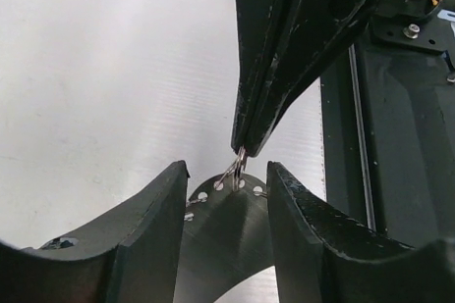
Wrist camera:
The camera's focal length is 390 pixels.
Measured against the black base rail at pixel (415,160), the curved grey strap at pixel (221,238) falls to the left in the image.
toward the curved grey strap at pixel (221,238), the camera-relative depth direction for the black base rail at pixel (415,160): closer
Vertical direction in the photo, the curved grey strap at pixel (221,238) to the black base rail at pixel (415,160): up.
